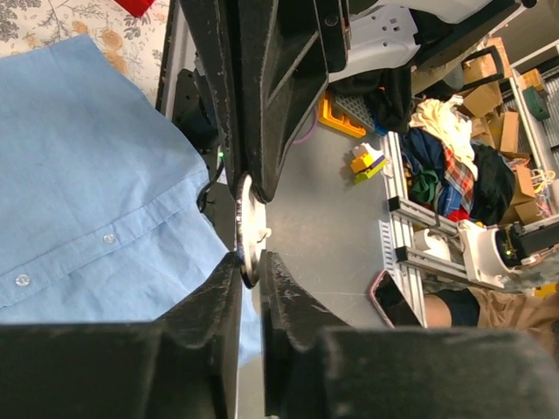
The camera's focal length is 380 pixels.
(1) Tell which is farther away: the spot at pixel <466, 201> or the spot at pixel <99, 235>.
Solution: the spot at pixel <466, 201>
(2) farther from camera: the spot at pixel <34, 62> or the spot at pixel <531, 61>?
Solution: the spot at pixel <531, 61>
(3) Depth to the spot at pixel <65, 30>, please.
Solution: 44.9 cm
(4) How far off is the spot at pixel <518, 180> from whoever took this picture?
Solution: 272.7 cm
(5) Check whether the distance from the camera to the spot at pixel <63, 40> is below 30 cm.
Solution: no
